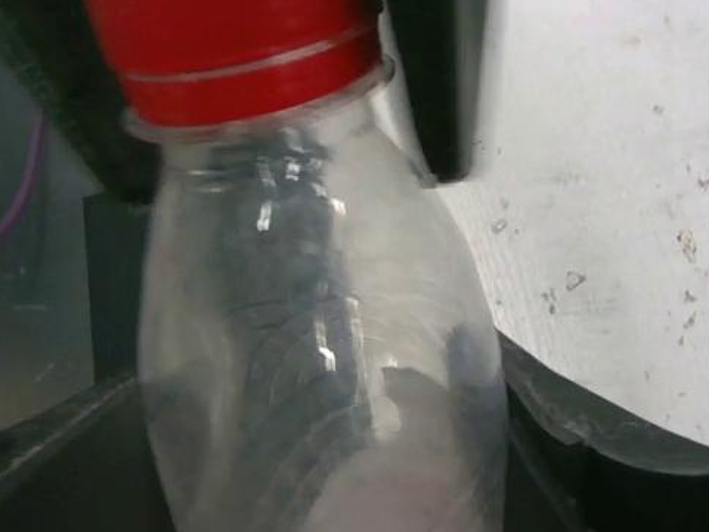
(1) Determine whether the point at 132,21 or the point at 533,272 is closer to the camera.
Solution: The point at 132,21
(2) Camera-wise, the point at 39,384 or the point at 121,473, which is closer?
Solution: The point at 121,473
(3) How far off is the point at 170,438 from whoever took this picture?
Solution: Around 83 millimeters
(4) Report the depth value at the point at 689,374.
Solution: Around 393 millimeters
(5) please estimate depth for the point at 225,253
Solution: Around 74 millimeters
